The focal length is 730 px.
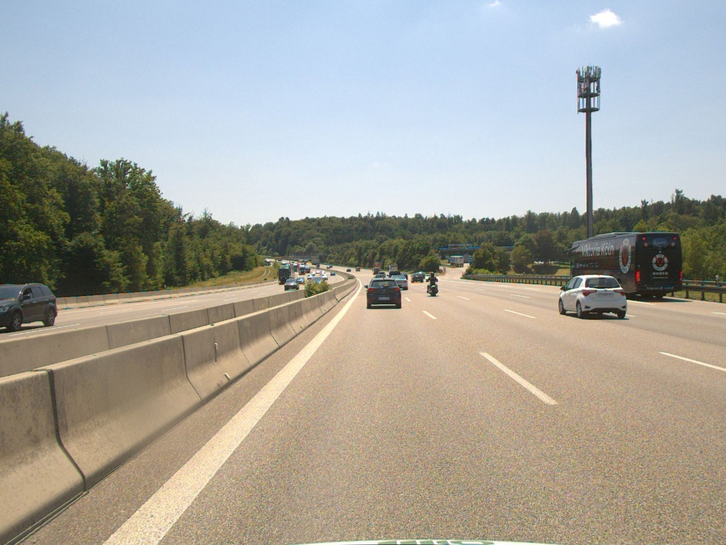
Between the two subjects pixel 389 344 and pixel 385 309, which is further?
pixel 385 309

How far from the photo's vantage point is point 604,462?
635 cm

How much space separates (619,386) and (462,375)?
2.59m

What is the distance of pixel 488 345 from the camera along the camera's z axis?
57.4 ft

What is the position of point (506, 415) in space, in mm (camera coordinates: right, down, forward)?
(1694, 1607, 8585)

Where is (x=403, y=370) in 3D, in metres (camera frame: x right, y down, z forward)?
(0.71, 1.65, 12.91)

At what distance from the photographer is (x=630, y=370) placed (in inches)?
494

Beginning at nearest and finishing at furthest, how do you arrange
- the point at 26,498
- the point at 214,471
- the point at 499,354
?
1. the point at 26,498
2. the point at 214,471
3. the point at 499,354

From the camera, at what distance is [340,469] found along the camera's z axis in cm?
630

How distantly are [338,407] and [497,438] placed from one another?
8.58 ft

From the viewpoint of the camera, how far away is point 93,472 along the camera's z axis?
18.0 ft

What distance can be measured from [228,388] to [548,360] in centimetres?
677

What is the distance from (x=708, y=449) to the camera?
22.2 ft

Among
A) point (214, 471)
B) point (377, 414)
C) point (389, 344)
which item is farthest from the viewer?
point (389, 344)

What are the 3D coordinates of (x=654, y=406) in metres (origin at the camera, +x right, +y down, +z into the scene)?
(3.67, 1.60, 9.08)

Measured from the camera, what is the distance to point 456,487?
223 inches

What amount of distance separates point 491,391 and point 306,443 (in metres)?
4.07

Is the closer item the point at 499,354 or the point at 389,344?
the point at 499,354

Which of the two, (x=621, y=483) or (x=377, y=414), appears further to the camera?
(x=377, y=414)

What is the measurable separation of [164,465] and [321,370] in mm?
6633

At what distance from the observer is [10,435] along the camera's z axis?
457 cm

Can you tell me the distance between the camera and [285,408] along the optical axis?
30.4 feet

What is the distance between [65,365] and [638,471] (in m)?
7.48
